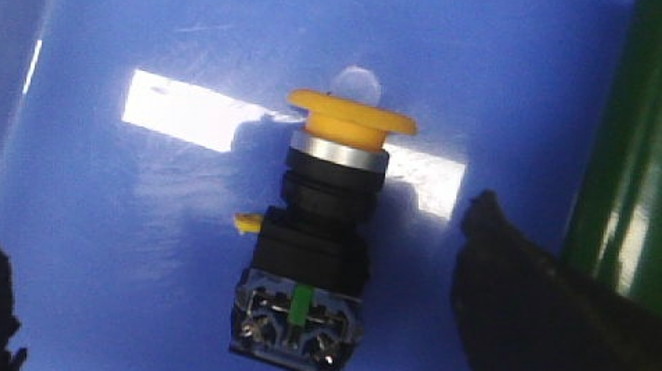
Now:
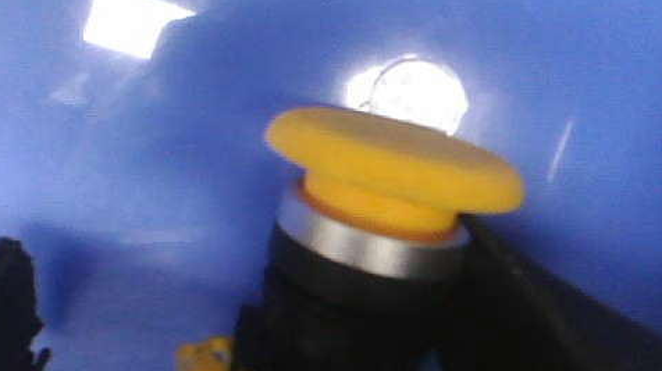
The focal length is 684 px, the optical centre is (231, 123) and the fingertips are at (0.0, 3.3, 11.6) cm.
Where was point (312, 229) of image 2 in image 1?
[310, 144]
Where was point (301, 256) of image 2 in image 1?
[303, 158]
